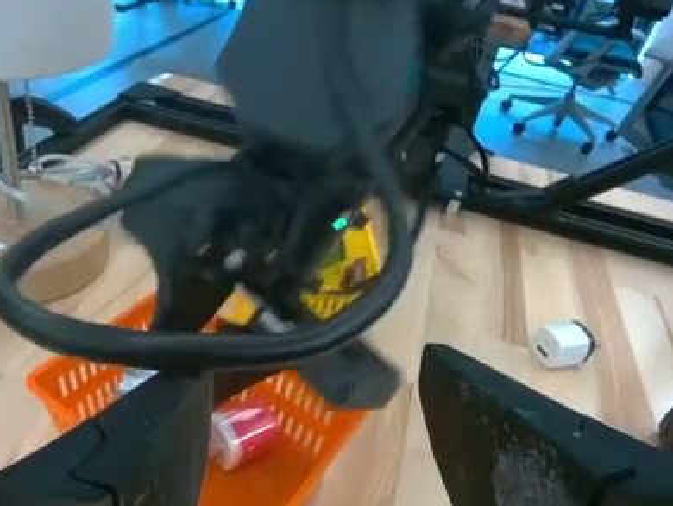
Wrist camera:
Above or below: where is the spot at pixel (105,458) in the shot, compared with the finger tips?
below

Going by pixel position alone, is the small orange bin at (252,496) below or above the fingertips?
below

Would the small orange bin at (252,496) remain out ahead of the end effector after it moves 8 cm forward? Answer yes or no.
yes

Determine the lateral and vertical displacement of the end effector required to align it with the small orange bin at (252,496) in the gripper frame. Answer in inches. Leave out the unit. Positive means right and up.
(-0.9, -6.8)

